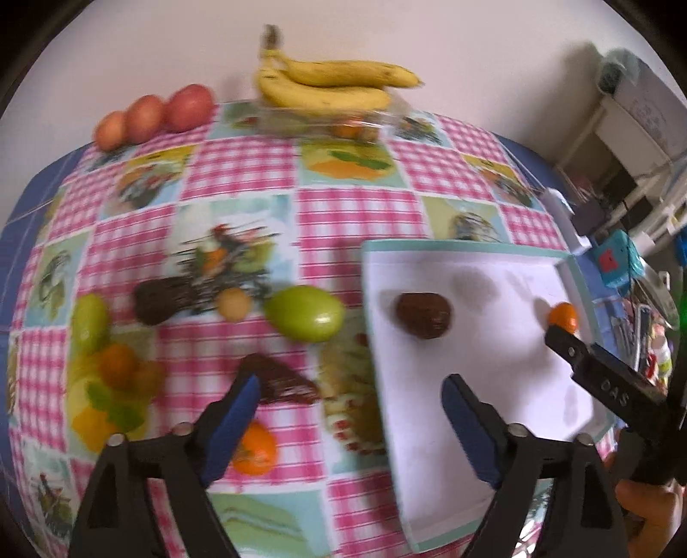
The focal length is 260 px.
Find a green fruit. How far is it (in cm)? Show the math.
Location: (304, 312)
Edges: (264, 307), (343, 319)
Span in pixels = √((343 - 264)² + (319 - 307)²) = 80 px
Physical span ≈ 5.5 cm
Distance from the camera = focal length · physical span / span in pixels = 260 · 5.5 / 80 = 17.9 cm
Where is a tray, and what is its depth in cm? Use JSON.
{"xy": [502, 289], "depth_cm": 23.8}
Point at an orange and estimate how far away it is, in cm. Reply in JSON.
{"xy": [256, 452], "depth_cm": 12.8}
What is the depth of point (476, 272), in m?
0.239
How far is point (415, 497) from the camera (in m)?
0.151
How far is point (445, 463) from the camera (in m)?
0.165
